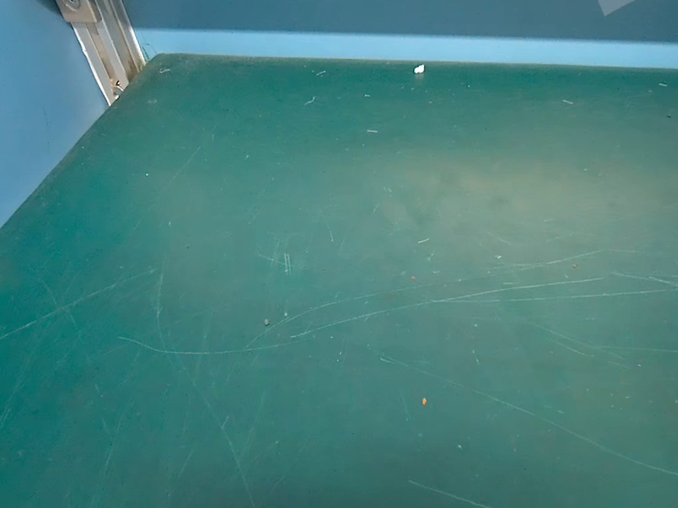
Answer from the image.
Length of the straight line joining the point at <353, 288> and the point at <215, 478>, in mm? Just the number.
97
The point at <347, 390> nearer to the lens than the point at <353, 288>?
yes
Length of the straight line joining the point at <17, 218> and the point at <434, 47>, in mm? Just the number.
308
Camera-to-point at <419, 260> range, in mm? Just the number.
224
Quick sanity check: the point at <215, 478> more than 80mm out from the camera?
yes
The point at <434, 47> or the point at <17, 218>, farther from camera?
point at <434, 47>
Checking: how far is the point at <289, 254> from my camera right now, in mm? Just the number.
237
